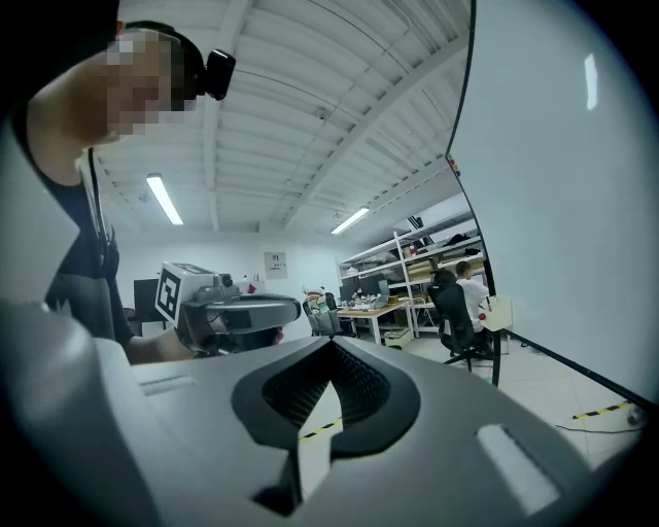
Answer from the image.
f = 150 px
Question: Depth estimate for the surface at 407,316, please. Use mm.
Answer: 2580 millimeters, roughly.

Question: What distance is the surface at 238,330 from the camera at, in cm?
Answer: It's roughly 13.7 centimeters from the lens.

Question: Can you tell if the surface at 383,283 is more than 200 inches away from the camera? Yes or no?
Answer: no

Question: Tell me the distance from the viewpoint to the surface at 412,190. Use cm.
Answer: Close to 288.2 centimeters.

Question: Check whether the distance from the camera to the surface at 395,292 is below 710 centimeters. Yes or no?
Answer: yes

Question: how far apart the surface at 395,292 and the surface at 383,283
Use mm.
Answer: I'd say 1040 millimeters.

